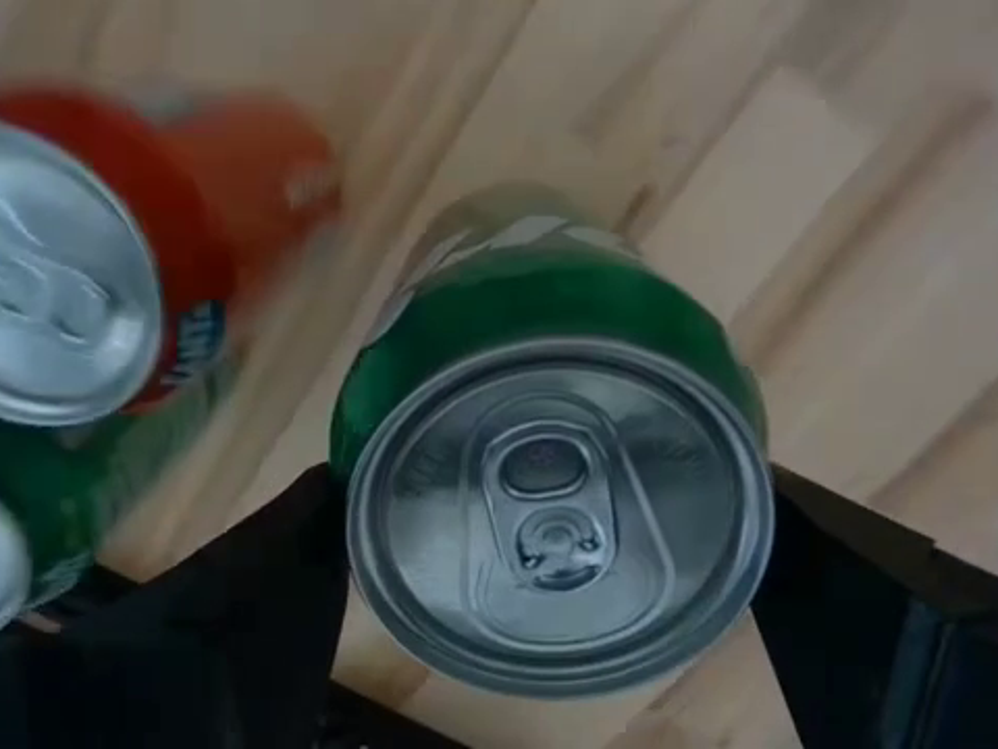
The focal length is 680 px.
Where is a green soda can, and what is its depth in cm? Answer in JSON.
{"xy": [549, 465], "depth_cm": 8.8}
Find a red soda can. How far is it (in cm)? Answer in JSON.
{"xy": [82, 225], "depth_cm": 11.3}
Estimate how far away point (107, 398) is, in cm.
12.5
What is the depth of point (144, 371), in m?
0.12
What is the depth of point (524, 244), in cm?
10.1
